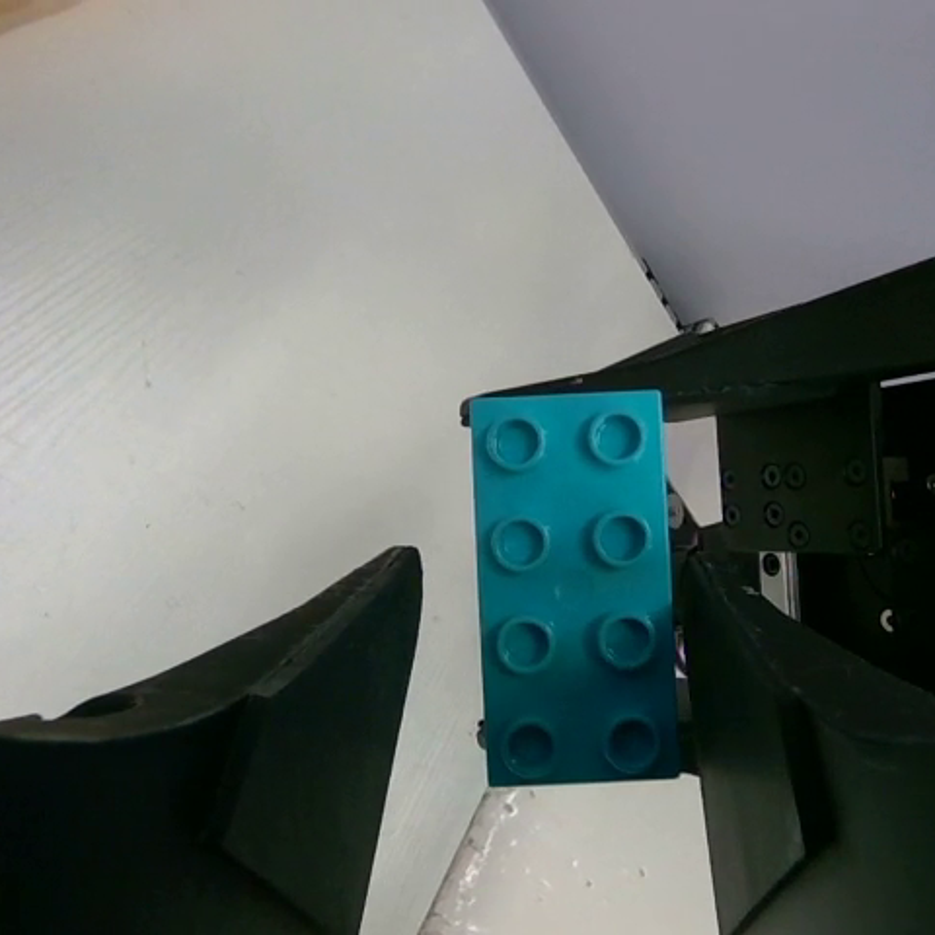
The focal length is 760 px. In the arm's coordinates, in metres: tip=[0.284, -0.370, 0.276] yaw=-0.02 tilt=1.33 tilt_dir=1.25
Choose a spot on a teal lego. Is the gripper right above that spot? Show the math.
Teal lego: pixel (571, 521)
Going straight down, the gripper lands at: (546, 566)
Offset right in the picture ≈ -0.012 m (as if seen from straight overhead; perspective puts the point's pixel right of the landing spot)
Offset up in the picture ≈ 0.005 m
Picture right, in the arm's axes = (cos(yaw), sin(yaw)) = (cos(-0.02), sin(-0.02)) = (1.000, -0.020)
Picture up, in the arm's axes = (-sin(yaw), cos(yaw)) = (0.020, 1.000)
Move = offset right * picture right + offset up * picture up = -0.012 * (1.000, -0.020) + 0.005 * (0.020, 1.000) = (-0.012, 0.005) m
Goal = tip + move = (0.284, -0.370) + (-0.012, 0.005) = (0.272, -0.365) m
Length of the move = sqrt((-0.012)^2 + 0.005^2) = 0.013 m
Lined up (within 0.02 m)? 0.013 < 0.02, so yes
